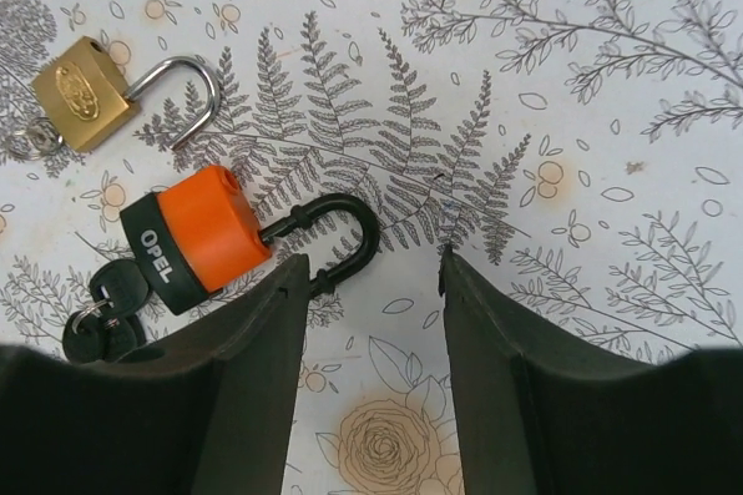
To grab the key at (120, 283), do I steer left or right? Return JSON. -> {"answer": "left"}
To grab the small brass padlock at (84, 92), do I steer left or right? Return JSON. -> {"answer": "left"}
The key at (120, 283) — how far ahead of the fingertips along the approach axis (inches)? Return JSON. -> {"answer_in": 0.6}
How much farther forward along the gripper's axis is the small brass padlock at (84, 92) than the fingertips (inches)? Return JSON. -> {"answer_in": 3.0}
